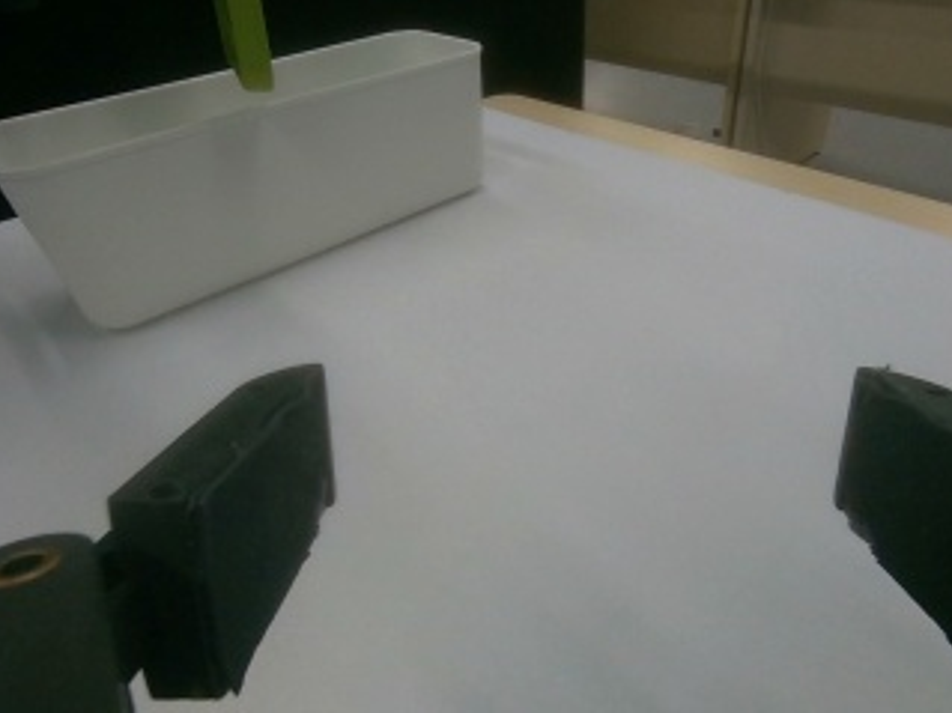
### Report the depth value at the bin located at [237, 162]. I need it in millimetres.
338 millimetres.

### What is the length of the bin located at [237, 162] at its widest or tallest, whichever is longer? I need it in millimetres.
257 millimetres.

